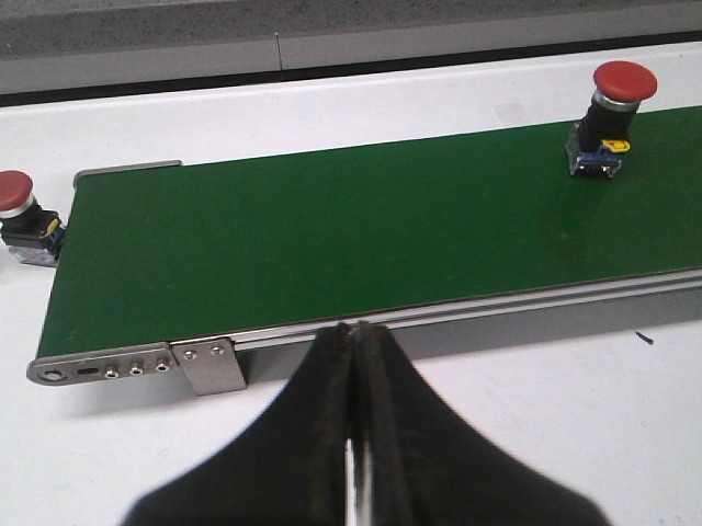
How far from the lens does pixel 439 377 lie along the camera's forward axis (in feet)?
1.219

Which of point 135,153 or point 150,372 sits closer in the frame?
point 150,372

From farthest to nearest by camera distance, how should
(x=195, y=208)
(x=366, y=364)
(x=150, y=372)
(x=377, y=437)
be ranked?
(x=195, y=208)
(x=150, y=372)
(x=366, y=364)
(x=377, y=437)

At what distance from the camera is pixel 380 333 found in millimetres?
106

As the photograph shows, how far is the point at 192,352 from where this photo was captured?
31.8 centimetres

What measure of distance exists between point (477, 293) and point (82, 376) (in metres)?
0.237

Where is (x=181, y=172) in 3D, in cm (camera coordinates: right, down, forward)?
(-12.6, -5.1, 40.2)

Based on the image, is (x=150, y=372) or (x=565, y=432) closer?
(x=150, y=372)

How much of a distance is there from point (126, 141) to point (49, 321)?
0.252 m

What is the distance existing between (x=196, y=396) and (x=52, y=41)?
0.370m

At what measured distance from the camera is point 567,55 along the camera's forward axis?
60.2cm

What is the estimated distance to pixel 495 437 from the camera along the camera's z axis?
0.345m

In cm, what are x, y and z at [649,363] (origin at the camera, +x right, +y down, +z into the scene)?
(20.4, 8.4, 37.5)

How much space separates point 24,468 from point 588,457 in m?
0.348

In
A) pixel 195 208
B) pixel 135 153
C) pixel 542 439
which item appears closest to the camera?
pixel 542 439

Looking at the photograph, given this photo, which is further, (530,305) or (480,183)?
(480,183)

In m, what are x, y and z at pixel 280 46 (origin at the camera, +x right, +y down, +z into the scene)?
(-0.073, -0.199, 0.556)

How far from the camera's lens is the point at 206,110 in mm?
555

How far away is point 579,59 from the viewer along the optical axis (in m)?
0.597

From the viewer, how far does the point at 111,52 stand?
531 mm

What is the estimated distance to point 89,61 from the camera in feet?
1.765

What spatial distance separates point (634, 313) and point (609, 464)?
11.7 centimetres

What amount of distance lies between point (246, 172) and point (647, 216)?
281 millimetres
